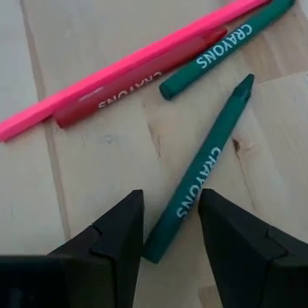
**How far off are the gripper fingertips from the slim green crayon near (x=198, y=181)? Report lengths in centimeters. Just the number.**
3.1

